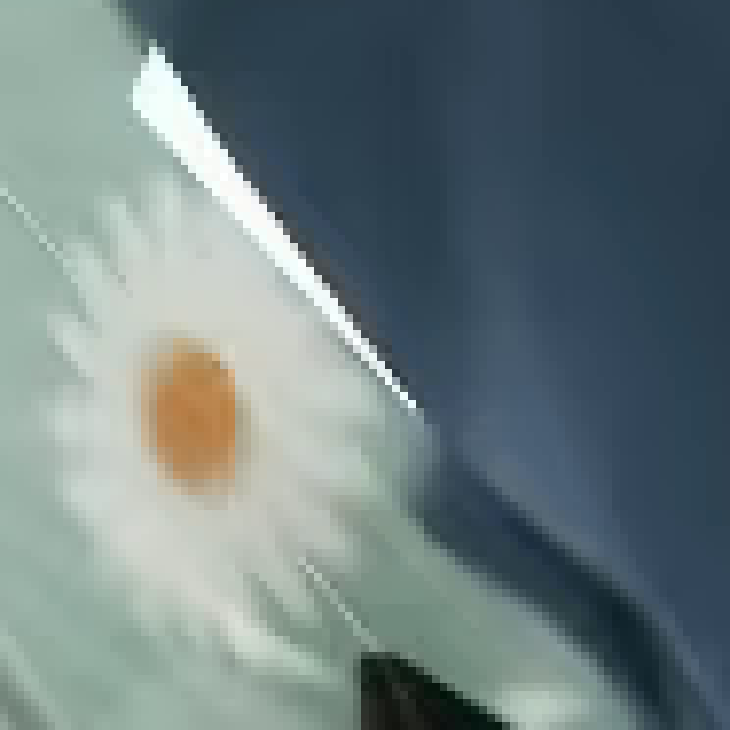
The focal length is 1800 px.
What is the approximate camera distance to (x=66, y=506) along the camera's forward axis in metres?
0.481

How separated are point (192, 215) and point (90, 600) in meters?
0.120

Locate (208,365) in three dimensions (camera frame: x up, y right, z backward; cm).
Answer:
(0.0, -3.7, -42.5)

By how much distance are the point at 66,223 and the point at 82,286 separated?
0.055 ft

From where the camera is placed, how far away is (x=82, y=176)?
449 millimetres

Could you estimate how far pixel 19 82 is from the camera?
0.462 metres

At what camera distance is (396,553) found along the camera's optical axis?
15.30 inches

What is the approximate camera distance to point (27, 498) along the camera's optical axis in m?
0.494

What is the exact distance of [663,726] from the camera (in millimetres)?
342

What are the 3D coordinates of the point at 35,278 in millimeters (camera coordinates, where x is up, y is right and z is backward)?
(23, -87, -471)

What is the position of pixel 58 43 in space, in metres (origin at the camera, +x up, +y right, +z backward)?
(0.081, -0.077, -0.447)

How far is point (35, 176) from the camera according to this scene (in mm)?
463

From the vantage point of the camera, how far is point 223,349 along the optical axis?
16.52 inches

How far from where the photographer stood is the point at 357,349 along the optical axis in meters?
0.386
